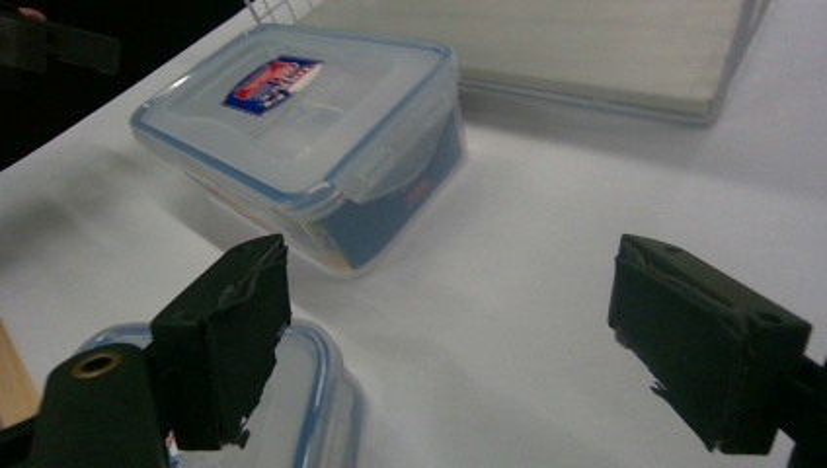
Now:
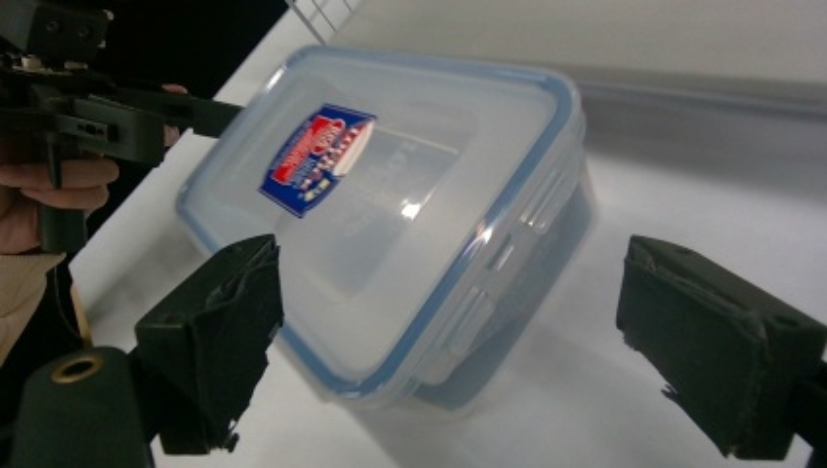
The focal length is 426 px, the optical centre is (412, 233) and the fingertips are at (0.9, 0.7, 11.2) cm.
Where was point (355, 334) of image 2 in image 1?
[298, 169]
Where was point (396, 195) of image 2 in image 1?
[334, 102]
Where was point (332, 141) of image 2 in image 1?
[288, 74]
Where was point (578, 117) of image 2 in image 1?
[454, 64]
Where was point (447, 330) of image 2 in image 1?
[364, 168]
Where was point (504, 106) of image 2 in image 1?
[410, 58]
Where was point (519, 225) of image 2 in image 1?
[413, 118]
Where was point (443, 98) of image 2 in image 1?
[372, 53]
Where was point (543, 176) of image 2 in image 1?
[430, 93]
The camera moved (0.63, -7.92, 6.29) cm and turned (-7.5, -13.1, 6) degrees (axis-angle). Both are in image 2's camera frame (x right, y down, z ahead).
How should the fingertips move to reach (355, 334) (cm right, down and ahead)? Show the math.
Match in image 1: (298, 169)
Lens distortion: small
Without the rotation = (298, 169) rotated by (7.5, 13.1, -6) degrees = (387, 121)
Parallax in y = 121 − 334 = -213 px
Pixels from centre = 121 − 233 = -112 px
Depth = (focal length × move down − pixels from centre × move ahead) ÷ parallax = (426 × (-7.92) − (-112) × 6.29) ÷ (-213) = (-3373.92 − (-704.48)) ÷ (-213) = -2669.44 ÷ (-213) = 12.5 cm
Right of the camera = (x − centre x) × depth ÷ focal length = (355 − 412) × 12.5 ÷ 426 = -1.7 cm
Down from the camera = (y − centre y) × depth ÷ focal length = (334 − 233) × 12.5 ÷ 426 = 3.0 cm
Offset = (right, down, depth) − fingertips = (-1.7, 3.0, 12.5) − (0.9, 0.7, 11.2) = (-2.6, 2.3, 1.3) cm
Would closing now pinch that exact spot? no
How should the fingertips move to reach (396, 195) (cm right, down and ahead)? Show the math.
Match in image 1: (334, 102)
Lens distortion: small
Without the rotation = (334, 102) rotated by (7.5, 13.1, -6) degrees = (414, 45)
Parallax in y = 45 − 195 = -150 px
Pixels from centre = 45 − 233 = -188 px
Depth = (focal length × move down − pixels from centre × move ahead) ÷ parallax = (426 × (-7.92) − (-188) × 6.29) ÷ (-150) = (-3373.92 − (-1182.52)) ÷ (-150) = -2191.4 ÷ (-150) = 14.6 cm
Right of the camera = (x − centre x) × depth ÷ focal length = (396 − 412) × 14.6 ÷ 426 = -0.5 cm
Down from the camera = (y − centre y) × depth ÷ focal length = (195 − 233) × 14.6 ÷ 426 = -1.3 cm
Offset = (right, down, depth) − fingertips = (-0.5, -1.3, 14.6) − (0.9, 0.7, 11.2) = (-1.4, -2.0, 3.4) cm
Would closing now pinch that exact spot? no
